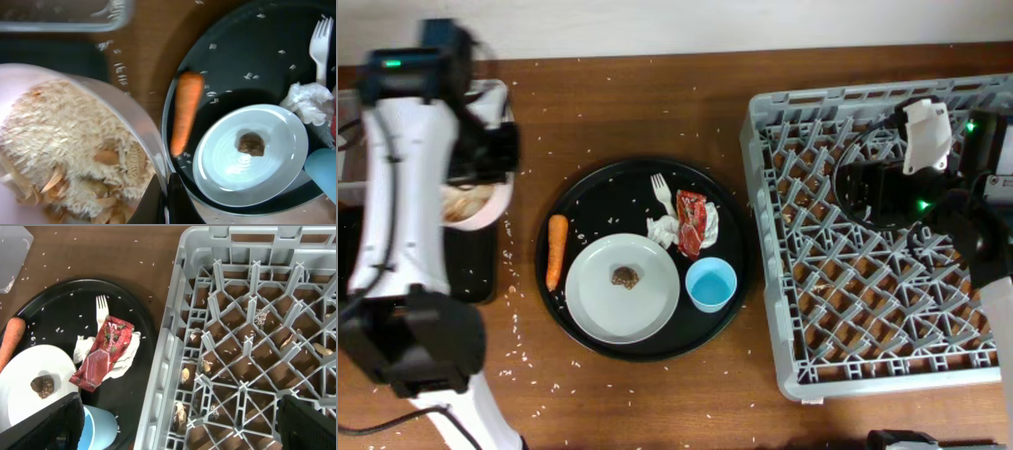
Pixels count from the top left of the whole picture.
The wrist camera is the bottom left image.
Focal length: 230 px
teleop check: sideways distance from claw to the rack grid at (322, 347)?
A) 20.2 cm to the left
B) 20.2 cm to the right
B)
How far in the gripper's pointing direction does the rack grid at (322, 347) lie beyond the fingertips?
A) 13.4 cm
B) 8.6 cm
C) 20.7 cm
C)
